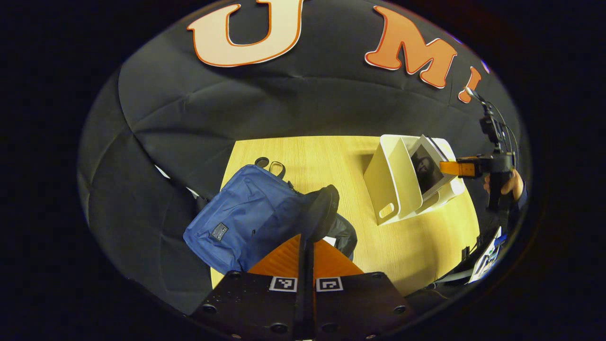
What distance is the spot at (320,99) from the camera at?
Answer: Looks like 433 millimeters.
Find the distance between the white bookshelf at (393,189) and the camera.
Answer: The white bookshelf at (393,189) sits about 342 millimeters away.
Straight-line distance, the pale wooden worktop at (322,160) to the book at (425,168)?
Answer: That's roughly 378 millimeters.
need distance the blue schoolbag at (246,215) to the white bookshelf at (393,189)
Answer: The distance is about 382 millimeters.
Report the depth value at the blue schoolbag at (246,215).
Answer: 346 millimeters, roughly.
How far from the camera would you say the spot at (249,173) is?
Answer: The camera is 404 millimeters from the spot at (249,173).
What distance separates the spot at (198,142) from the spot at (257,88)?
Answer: approx 372 millimeters
